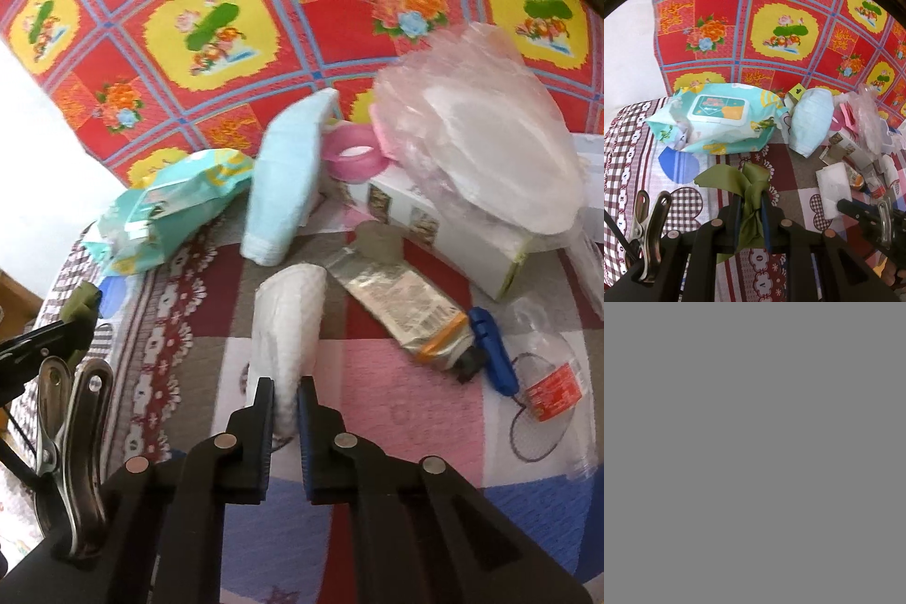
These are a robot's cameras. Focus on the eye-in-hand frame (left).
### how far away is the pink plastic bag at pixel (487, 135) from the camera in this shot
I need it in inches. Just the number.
4.1

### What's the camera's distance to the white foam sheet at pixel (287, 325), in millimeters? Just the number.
120

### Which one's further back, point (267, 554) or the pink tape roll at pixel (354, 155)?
pink tape roll at pixel (354, 155)

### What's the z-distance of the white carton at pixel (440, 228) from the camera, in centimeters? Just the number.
13.8

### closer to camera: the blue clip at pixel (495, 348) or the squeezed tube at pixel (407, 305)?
blue clip

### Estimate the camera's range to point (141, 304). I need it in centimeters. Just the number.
23.1

